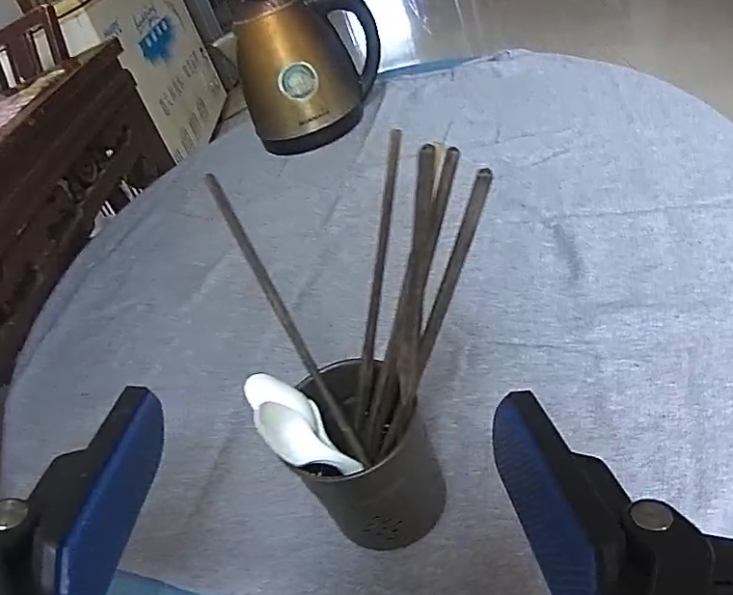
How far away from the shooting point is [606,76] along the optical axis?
2.337ft

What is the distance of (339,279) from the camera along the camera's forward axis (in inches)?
22.57

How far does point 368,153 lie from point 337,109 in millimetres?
97

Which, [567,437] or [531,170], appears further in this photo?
[531,170]

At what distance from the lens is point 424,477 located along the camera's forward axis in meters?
0.327

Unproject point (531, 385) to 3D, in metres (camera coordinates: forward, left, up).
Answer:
(0.416, -0.120, -0.065)

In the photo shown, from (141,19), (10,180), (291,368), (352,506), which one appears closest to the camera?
(352,506)

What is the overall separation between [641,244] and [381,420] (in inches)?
11.67

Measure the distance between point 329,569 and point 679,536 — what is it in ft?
1.031

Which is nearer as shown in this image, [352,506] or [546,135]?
[352,506]

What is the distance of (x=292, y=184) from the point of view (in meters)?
0.747

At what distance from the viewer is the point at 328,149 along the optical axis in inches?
31.03

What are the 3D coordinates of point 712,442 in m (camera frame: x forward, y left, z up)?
(0.332, -0.225, -0.099)

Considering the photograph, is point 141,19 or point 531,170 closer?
point 531,170

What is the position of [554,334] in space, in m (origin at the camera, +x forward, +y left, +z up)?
(0.443, -0.145, -0.030)

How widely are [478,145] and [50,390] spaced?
0.566 m

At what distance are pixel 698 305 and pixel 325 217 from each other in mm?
409

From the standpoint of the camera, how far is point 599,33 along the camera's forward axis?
2286mm

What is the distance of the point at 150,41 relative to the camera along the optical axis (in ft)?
6.782

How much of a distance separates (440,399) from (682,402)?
177 millimetres

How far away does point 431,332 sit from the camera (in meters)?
0.283

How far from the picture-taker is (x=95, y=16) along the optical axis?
164.3 cm

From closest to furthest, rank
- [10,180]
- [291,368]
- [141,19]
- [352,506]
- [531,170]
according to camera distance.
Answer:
1. [352,506]
2. [291,368]
3. [531,170]
4. [10,180]
5. [141,19]
